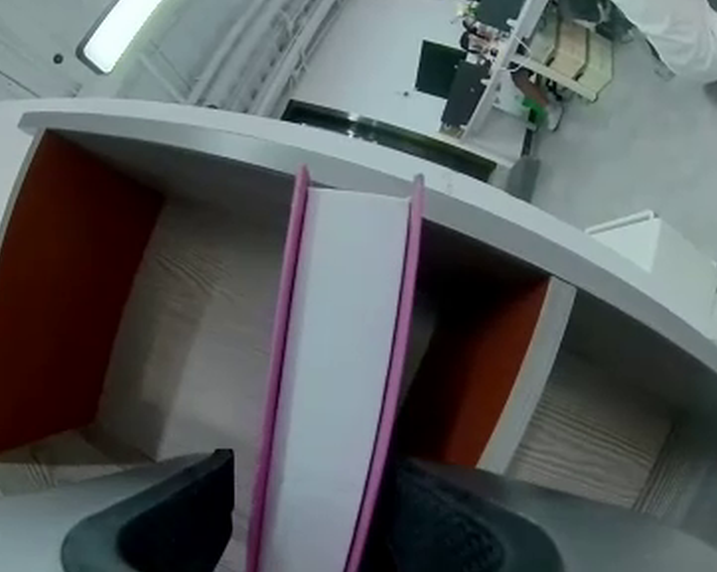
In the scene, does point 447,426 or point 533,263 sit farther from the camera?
point 447,426

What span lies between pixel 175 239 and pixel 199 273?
41 millimetres

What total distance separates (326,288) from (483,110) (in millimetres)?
3162

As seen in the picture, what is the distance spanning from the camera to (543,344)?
9.9cm

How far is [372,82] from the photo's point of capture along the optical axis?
2980 mm

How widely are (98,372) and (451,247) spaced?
311 mm

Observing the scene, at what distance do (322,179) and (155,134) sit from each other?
7.8 cm

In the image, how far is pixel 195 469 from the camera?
6.3cm

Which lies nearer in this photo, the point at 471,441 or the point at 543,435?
the point at 471,441

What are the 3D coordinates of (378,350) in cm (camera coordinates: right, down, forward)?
(0.5, 1.6, 7.2)

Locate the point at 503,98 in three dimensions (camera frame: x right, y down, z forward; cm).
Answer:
(161.1, -201.8, 290.7)

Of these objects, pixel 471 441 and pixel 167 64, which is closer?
pixel 471 441

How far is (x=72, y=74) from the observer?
38.71 inches

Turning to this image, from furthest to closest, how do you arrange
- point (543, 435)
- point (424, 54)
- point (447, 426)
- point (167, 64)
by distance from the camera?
1. point (424, 54)
2. point (167, 64)
3. point (543, 435)
4. point (447, 426)

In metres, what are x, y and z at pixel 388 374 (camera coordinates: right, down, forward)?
(0.008, 0.021, 0.071)

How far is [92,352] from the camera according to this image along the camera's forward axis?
0.659ft

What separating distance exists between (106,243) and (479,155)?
133.45 inches

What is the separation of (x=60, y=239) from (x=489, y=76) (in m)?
2.75

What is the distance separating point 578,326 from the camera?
142 millimetres

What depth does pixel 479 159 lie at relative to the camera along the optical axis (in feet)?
9.72

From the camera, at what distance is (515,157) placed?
2.92 m

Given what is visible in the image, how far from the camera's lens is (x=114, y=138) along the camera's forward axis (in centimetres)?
10.9

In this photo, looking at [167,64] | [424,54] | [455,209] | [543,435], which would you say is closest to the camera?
[455,209]
